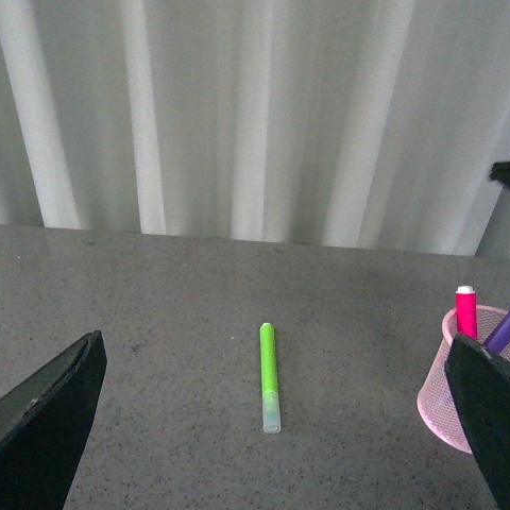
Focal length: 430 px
Should the TCP slide left or right to align with the pink pen seen at (x=465, y=298)? From what I can see, right.
Check whether the lime-green marker seen at (x=268, y=345) sits less than 90 cm away from the jaw tips. Yes.
The pink pen seen at (x=465, y=298): still ahead of the fingertips after they advance 40 cm in the direction they face? No.
